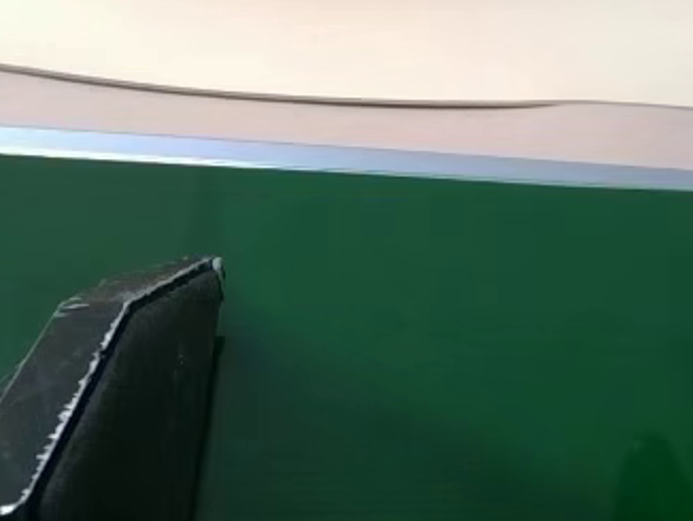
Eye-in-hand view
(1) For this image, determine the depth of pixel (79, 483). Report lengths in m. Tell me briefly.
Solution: Somewhere near 0.063 m.
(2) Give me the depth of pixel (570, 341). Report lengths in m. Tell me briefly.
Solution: Depth: 0.110 m.
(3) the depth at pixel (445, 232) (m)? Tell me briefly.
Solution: Estimated at 0.114 m.
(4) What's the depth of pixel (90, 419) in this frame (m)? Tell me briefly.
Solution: The camera is 0.064 m from pixel (90, 419).
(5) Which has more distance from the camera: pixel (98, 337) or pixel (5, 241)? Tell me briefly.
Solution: Pixel (5, 241) is farther.
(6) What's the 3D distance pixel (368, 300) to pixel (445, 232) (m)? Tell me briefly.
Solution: It comes to 0.014 m.
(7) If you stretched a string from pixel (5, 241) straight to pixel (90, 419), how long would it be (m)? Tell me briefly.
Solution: About 0.049 m.
